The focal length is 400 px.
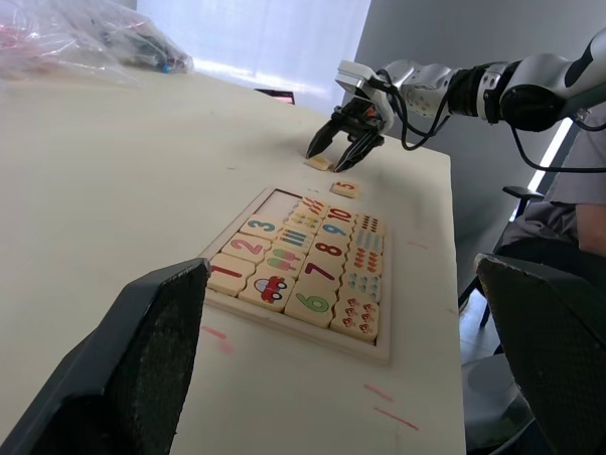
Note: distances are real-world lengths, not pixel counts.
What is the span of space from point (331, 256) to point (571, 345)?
0.240m

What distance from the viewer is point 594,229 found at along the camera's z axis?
2.796ft

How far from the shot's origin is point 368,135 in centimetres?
52.1

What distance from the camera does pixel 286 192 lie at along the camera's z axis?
16.01 inches

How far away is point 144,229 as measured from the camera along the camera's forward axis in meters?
0.275

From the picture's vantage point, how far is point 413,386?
0.213 metres

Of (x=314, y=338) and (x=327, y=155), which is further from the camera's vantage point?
(x=327, y=155)

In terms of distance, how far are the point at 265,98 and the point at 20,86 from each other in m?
0.456

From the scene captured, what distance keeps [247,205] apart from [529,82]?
333mm

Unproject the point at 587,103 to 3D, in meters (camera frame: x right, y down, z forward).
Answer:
(0.293, -0.128, 0.399)

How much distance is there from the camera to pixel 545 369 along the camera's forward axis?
2.96 inches

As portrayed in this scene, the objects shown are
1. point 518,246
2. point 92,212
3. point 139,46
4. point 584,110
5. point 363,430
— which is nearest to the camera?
point 363,430

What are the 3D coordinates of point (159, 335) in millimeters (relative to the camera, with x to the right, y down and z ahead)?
(-26, 19, 71)

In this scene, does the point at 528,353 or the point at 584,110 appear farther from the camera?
the point at 584,110

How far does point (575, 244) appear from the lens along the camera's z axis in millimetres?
906

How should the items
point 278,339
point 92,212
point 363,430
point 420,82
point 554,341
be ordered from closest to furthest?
point 554,341 → point 363,430 → point 278,339 → point 92,212 → point 420,82

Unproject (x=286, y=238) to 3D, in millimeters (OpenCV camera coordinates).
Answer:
(-13, 8, 313)

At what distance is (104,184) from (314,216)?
177 millimetres

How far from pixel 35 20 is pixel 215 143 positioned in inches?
12.95

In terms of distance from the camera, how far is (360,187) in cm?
48.9

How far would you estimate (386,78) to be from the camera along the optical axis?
506mm

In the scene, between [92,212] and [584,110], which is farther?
[584,110]

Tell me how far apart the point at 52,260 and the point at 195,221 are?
104 mm
